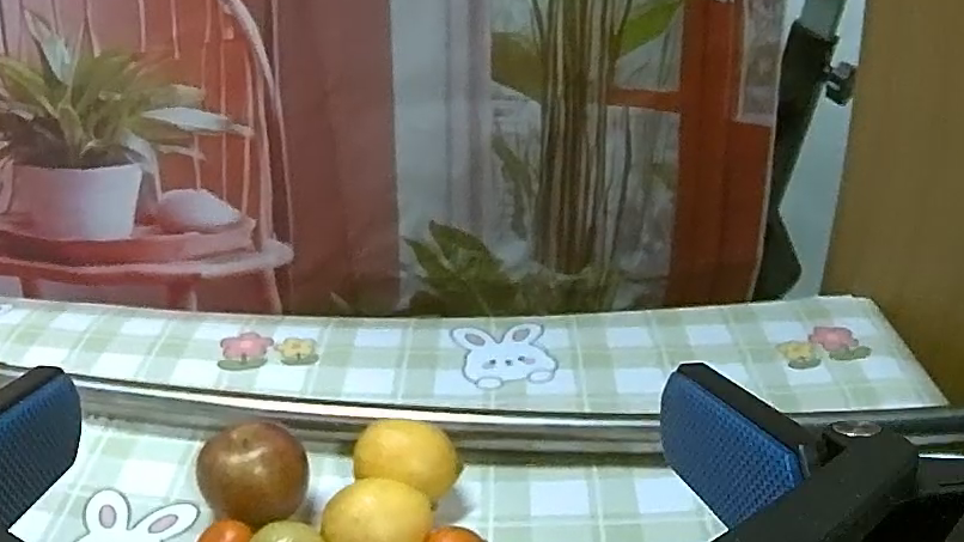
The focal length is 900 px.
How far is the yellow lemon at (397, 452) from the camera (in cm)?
51.8
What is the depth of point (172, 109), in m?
0.86
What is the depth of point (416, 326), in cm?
72.4
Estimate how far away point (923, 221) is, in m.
0.63
